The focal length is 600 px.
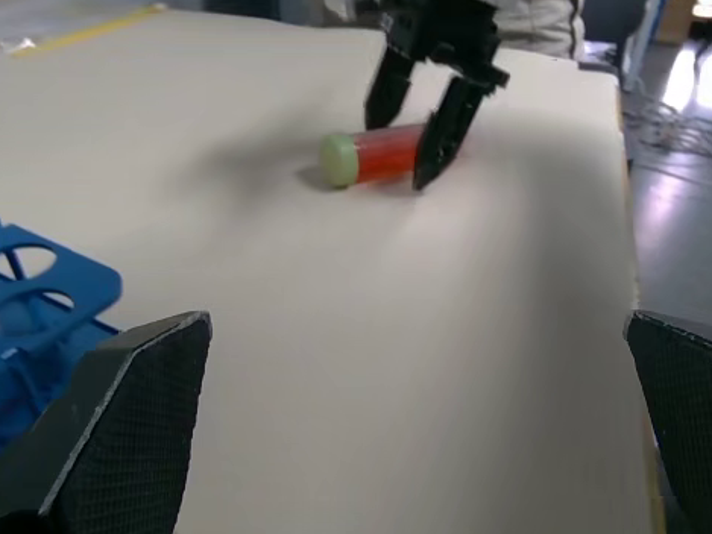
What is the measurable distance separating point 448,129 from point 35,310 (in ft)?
0.809

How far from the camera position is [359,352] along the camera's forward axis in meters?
0.263

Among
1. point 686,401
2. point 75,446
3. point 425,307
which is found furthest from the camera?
point 425,307

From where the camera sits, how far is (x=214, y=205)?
0.366 m

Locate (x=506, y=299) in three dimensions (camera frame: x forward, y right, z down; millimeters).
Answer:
(297, 74, 16)

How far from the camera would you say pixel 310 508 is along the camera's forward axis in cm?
19.9

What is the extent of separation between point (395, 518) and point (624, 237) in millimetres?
229

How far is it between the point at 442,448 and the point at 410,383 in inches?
1.35

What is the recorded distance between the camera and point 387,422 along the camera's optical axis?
0.756ft

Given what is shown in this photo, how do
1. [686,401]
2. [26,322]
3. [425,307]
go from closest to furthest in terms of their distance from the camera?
[686,401] → [26,322] → [425,307]

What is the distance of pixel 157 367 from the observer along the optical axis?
0.263 feet

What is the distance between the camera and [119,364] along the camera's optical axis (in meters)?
0.073

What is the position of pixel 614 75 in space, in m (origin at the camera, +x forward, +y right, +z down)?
(0.679, 0.292, -0.218)

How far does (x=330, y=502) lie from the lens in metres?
0.202

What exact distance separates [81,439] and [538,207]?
0.346 metres

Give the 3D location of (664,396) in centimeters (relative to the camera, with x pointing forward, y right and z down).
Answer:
(8.8, 4.6, 1.9)

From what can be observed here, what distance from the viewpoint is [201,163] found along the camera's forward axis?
412 mm

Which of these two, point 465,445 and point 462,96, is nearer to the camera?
point 465,445

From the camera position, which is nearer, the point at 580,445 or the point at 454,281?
the point at 580,445

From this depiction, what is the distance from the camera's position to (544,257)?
0.328 metres

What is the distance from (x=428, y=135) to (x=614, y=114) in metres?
0.236

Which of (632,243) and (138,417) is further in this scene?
(632,243)

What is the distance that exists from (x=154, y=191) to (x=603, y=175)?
298mm
